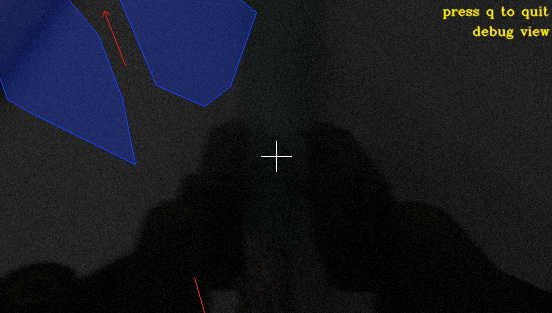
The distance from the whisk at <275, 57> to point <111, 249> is 3in.
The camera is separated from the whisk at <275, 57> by 4in.
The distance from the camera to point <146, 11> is 6in.
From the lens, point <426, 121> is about 5in away.
